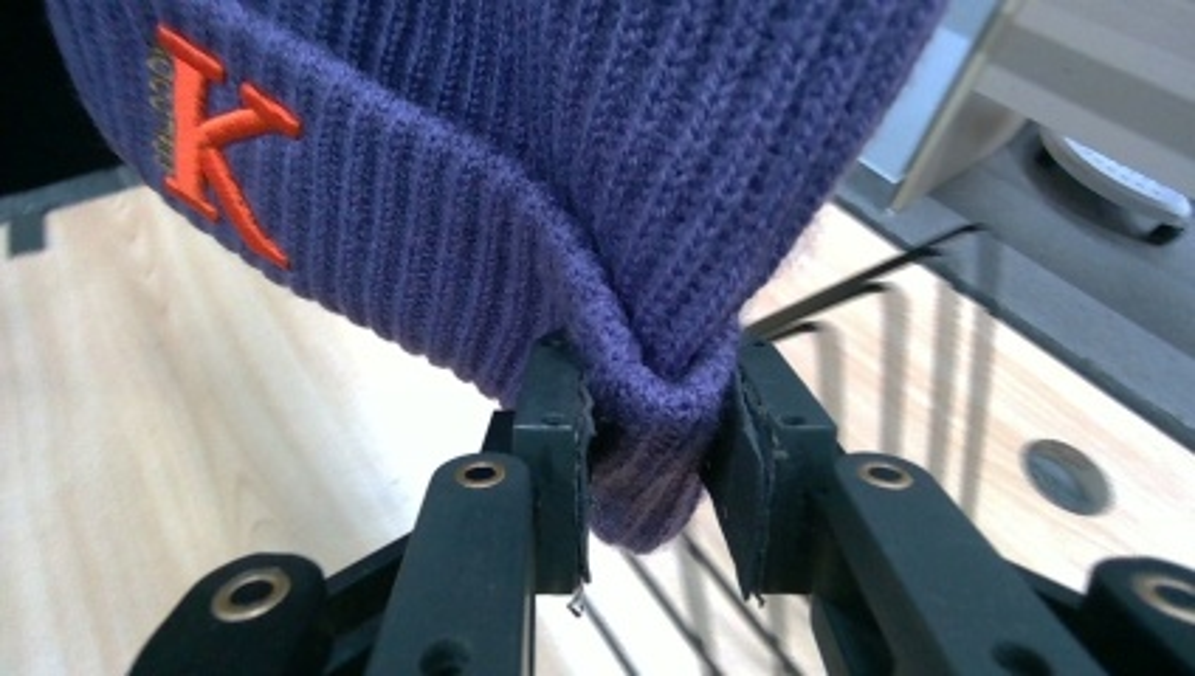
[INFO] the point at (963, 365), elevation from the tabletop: 0.0 cm.
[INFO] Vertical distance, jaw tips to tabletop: 21.9 cm.
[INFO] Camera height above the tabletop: 30.9 cm.
